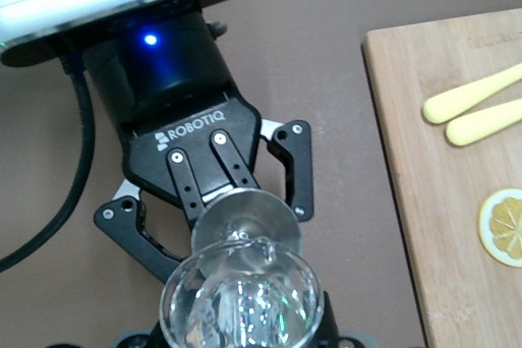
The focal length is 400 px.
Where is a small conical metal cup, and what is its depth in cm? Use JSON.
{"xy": [249, 225], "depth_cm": 17.4}
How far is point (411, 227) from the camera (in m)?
0.303
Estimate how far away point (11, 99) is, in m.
0.339
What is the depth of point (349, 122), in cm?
33.6
